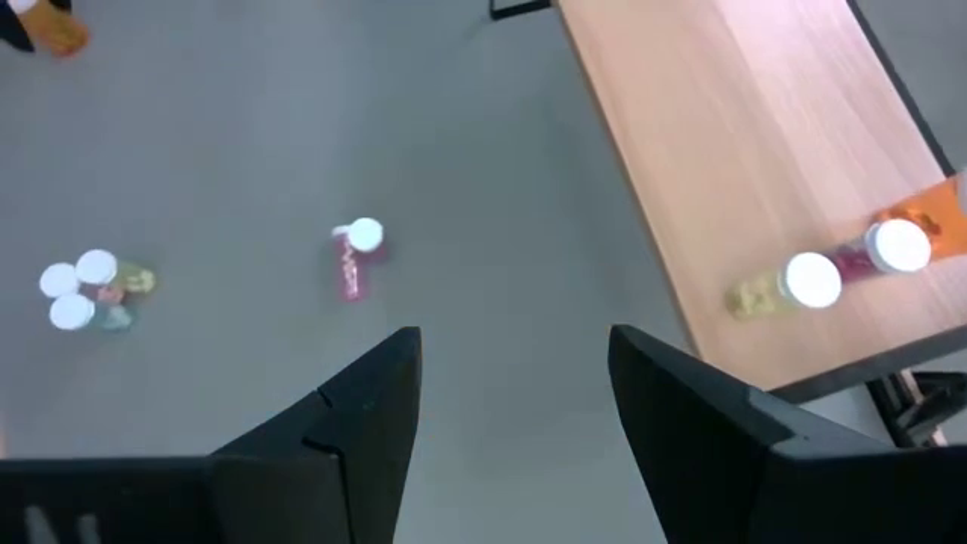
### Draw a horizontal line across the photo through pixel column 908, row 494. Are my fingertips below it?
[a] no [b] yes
a

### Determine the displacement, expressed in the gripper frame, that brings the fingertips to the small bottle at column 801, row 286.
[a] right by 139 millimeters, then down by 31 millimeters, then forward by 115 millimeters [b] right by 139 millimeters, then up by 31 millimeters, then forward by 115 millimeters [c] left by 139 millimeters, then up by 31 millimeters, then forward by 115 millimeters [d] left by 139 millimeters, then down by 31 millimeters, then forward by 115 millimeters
a

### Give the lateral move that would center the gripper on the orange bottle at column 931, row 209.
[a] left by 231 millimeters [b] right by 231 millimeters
b

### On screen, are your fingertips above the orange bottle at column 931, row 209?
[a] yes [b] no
b

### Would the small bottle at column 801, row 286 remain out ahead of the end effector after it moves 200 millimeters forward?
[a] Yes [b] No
b

